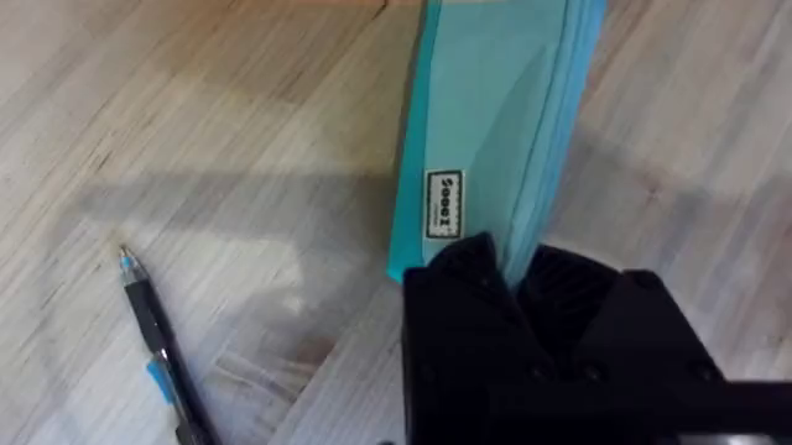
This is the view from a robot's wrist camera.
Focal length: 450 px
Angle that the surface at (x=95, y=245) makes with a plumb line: 90°
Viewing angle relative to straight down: 17°
